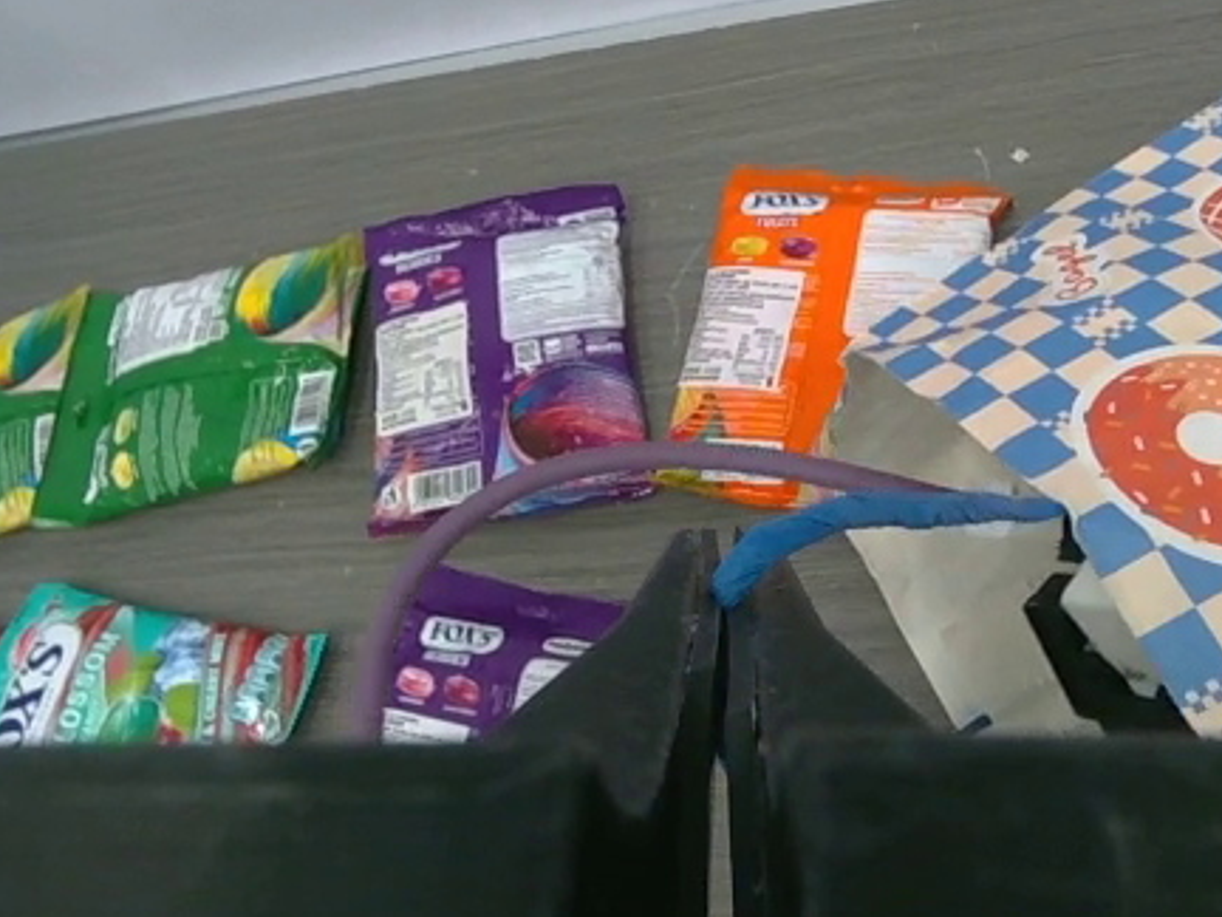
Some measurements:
Told to pick the object farther right in the photo, which should the robot choose: the green packet at [210, 383] or the purple packet at [507, 369]?
[a] the purple packet
[b] the green packet

a

To avoid crossing, the arm entering from the image's right edge should take which object, the purple packet at [507, 369] or the orange-yellow packet at [821, 256]?
[a] the purple packet
[b] the orange-yellow packet

b

Using pixel coordinates with the origin at the top-left corner, does the green packet at [210, 383] have a larger x value than the orange-yellow packet at [821, 256]?
[a] no
[b] yes

a

